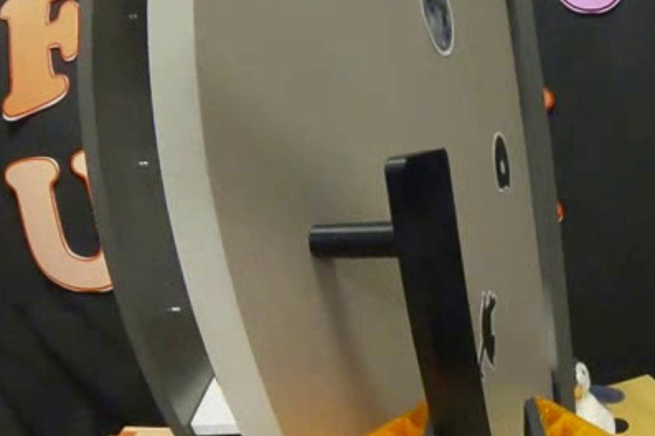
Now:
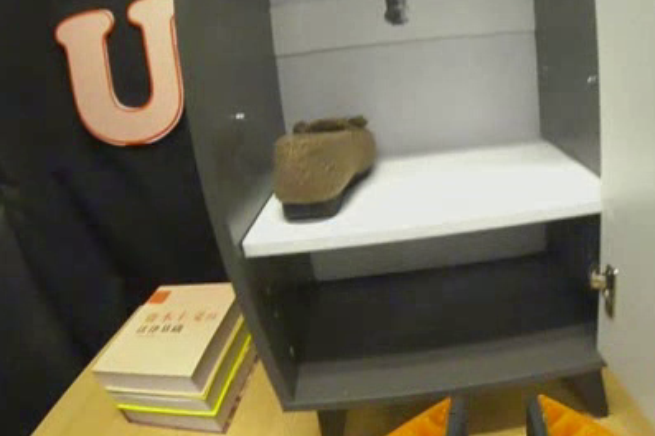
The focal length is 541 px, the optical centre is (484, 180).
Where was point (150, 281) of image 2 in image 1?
[117, 419]
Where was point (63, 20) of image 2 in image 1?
[11, 163]
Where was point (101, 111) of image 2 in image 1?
[54, 257]
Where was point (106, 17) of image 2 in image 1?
[51, 165]
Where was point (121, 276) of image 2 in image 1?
[89, 408]
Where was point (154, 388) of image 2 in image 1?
out of view
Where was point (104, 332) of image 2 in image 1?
out of view
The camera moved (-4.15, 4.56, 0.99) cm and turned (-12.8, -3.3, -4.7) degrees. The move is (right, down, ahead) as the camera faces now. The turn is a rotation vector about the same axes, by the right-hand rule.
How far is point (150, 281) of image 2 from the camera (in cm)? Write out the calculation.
In image 1: (117, 419)
Lens distortion: too large to triangulate
Depth ~ 72.9 cm
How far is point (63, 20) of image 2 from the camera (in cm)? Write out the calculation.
In image 1: (11, 163)
Lens distortion: too large to triangulate
Depth ~ 55.4 cm
